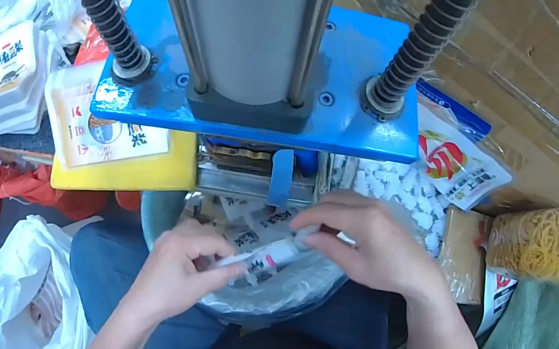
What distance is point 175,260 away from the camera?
0.277 metres

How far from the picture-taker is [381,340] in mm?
510

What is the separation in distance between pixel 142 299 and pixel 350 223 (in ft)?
0.631

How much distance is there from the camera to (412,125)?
0.226m

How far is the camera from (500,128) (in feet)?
0.939

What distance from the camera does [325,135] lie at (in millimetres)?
215

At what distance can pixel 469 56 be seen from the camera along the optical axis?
25.0cm

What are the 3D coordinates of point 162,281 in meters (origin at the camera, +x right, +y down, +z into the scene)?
(-0.101, 0.095, 0.271)

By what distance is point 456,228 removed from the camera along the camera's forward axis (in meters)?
0.409

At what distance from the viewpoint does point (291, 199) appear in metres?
0.452

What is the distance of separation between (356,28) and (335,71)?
0.046 m

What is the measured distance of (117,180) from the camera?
15.87 inches

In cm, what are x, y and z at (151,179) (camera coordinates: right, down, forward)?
(-16.3, 0.8, 41.0)

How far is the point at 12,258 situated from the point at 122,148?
1.682ft

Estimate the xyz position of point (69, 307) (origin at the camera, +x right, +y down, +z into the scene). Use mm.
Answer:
(-419, 280, 548)

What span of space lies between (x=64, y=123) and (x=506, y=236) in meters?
0.596
